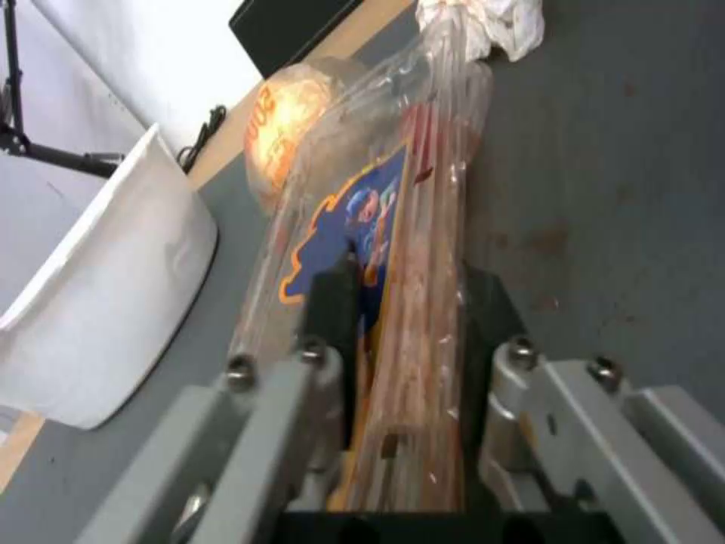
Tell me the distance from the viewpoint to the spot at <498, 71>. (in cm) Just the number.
19.6
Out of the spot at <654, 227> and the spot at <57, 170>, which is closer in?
spot at <654, 227>
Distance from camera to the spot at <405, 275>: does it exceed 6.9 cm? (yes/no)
yes
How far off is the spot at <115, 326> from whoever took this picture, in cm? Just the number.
27.5
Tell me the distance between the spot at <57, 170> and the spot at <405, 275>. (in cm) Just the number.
122.7
